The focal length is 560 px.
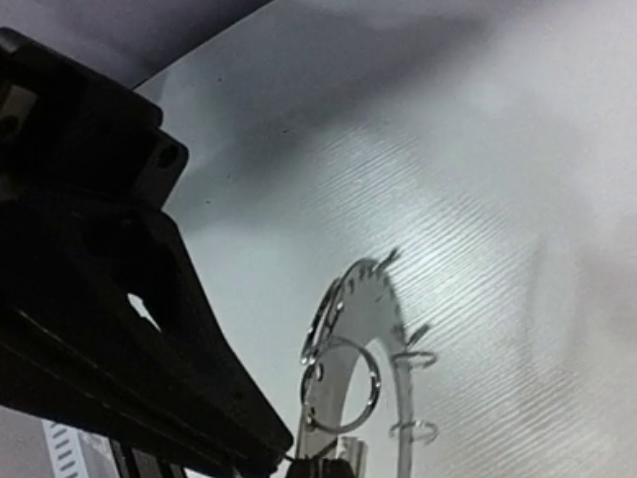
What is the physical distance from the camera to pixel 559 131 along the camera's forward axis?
431mm

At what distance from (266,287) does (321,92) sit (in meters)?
0.206

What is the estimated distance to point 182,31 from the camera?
2.238ft

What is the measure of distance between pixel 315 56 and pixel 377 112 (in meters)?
0.114

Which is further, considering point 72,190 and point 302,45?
point 302,45

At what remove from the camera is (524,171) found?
42.5 centimetres

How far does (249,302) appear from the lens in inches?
17.89

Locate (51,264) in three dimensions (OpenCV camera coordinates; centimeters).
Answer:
(-5.3, 0.6, 10.2)

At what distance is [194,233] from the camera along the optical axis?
508 mm

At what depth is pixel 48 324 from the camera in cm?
10.4

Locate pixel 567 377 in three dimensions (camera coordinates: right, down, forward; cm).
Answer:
(16.6, 9.5, 34.4)

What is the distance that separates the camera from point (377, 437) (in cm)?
36.8

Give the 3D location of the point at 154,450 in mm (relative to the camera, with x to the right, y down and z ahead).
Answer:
(-35, 46, 111)

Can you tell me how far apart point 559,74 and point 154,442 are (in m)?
0.467

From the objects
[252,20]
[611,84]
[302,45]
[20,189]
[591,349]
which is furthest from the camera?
[252,20]

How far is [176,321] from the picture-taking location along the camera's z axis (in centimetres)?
13.8

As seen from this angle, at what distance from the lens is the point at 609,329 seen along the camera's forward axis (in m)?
0.347

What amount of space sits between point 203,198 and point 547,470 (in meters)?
0.376

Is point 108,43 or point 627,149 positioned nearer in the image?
point 627,149

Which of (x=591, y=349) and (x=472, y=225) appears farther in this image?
(x=472, y=225)

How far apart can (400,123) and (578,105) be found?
160mm

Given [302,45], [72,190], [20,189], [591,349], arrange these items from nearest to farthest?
[20,189], [72,190], [591,349], [302,45]

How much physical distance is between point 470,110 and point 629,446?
0.996 ft
